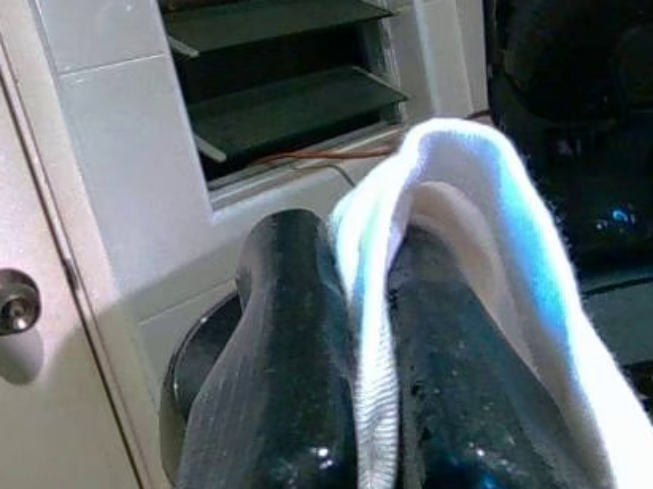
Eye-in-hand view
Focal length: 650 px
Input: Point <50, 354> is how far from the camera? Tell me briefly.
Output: The distance between the lens and point <50, 354> is 25.3 inches.
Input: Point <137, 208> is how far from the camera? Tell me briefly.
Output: The distance between the lens and point <137, 208> is 26.9 inches.
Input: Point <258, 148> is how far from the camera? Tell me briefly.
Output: The distance between the lens and point <258, 148> is 33.2 inches.
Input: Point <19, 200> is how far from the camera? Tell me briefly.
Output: The distance between the lens and point <19, 200> is 23.8 inches.
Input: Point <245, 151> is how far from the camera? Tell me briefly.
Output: The distance between the lens and point <245, 151> is 32.7 inches.
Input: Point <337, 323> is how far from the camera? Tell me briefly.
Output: The distance between the lens and point <337, 323> is 2.7 inches.
